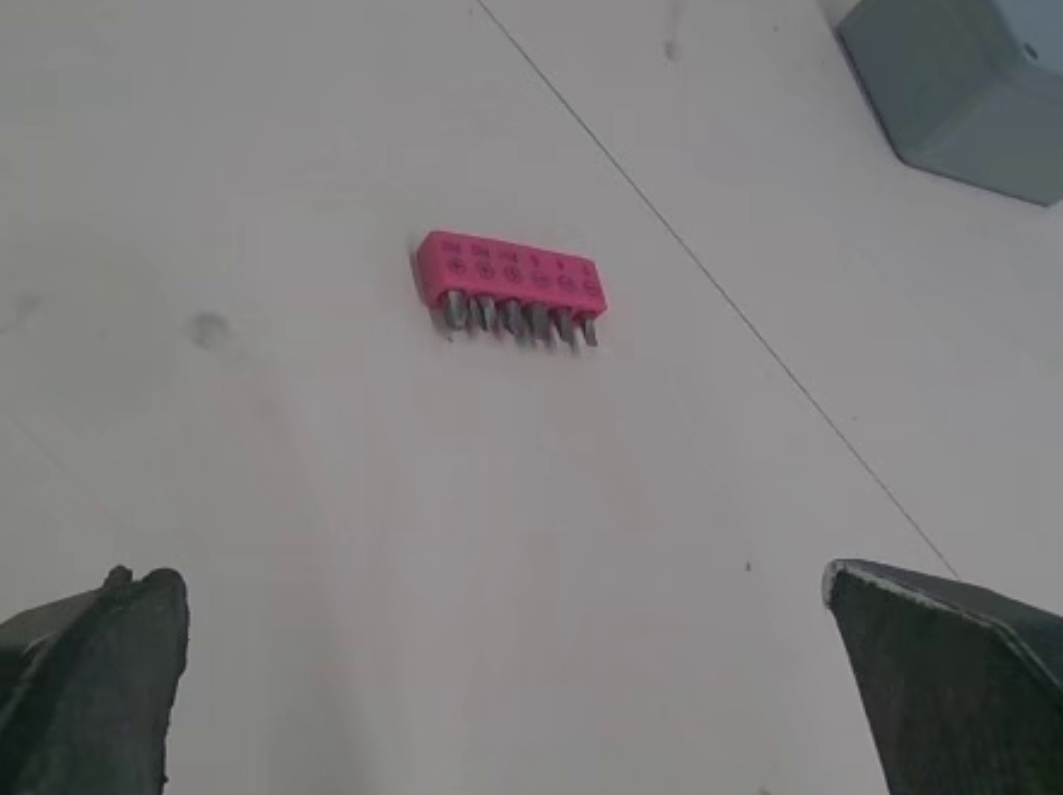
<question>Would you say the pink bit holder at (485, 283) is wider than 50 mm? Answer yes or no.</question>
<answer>no</answer>
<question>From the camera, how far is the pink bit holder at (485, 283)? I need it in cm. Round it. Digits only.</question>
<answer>21</answer>
